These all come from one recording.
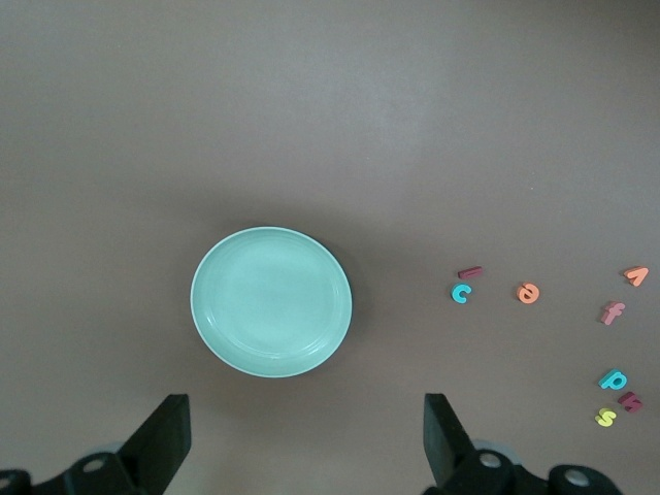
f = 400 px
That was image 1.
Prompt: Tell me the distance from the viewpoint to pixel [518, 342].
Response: 52.8 cm

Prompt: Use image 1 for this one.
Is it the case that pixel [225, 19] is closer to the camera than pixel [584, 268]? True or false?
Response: true

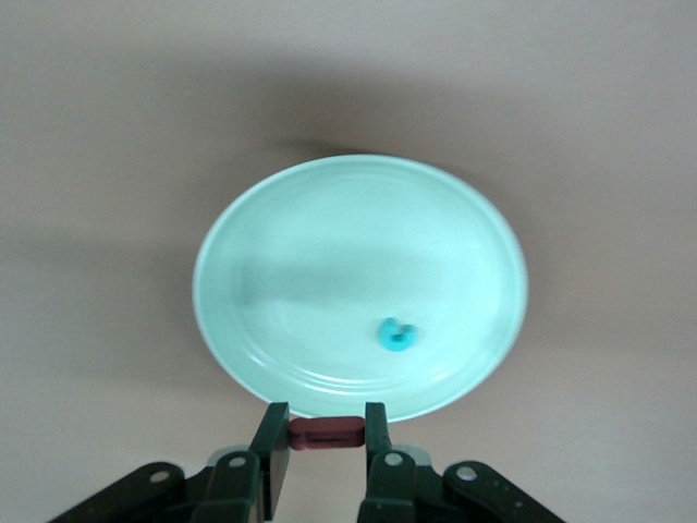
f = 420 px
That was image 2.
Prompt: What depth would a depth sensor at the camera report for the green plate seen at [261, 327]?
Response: 28.2 cm

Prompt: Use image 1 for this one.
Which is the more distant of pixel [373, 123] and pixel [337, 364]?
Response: pixel [337, 364]

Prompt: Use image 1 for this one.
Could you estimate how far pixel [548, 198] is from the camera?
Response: 48.1 cm

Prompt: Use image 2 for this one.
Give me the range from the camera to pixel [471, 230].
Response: 24.3 cm

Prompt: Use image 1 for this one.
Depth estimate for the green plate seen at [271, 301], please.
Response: 50.9 cm

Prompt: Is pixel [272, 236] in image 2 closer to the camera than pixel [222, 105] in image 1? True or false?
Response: true

